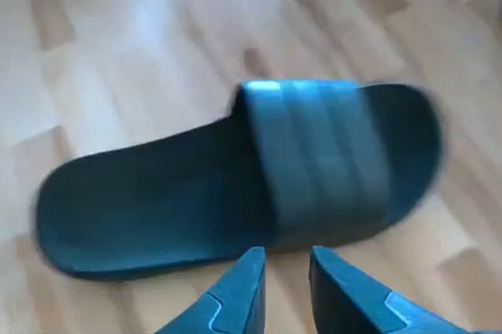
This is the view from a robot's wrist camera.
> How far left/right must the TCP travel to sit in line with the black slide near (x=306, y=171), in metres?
right 0.015 metres
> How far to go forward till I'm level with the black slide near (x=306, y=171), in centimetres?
8.7 centimetres
